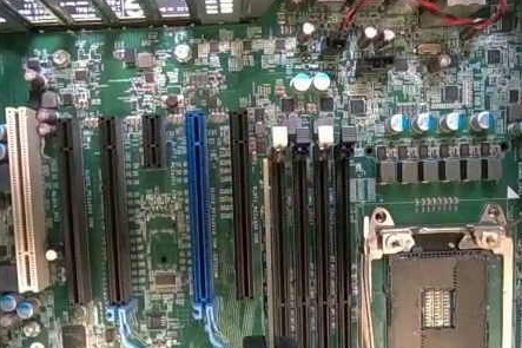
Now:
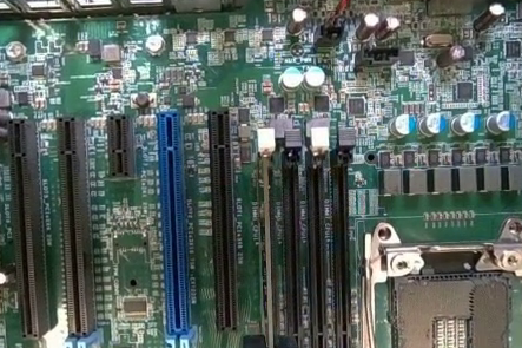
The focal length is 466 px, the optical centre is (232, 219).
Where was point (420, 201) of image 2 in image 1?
[411, 189]
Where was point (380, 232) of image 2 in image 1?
[376, 216]
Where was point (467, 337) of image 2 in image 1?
[450, 306]
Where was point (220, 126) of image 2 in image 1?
[240, 124]
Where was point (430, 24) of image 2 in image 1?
[422, 34]
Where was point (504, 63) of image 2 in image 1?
[486, 68]
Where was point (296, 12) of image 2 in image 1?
[305, 25]
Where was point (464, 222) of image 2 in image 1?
[449, 207]
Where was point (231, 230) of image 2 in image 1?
[249, 214]
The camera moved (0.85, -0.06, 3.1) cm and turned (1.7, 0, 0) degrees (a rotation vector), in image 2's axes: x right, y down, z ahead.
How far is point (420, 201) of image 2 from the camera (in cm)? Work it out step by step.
Match in image 1: (411, 189)
Lens distortion: small
Without the rotation = (411, 189) rotated by (-1.7, 0, 0) degrees = (411, 203)
Shift in x = 411 - 420 = -9 px, too small to triangulate
Depth by eye ≈ 19.5 cm
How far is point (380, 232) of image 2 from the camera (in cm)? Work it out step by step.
Match in image 1: (376, 216)
Lens distortion: small
Without the rotation = (376, 216) rotated by (-1.7, 0, 0) degrees = (376, 230)
Shift in x = 376 - 380 = -4 px, too small to triangulate
Depth by eye ≈ 19.5 cm
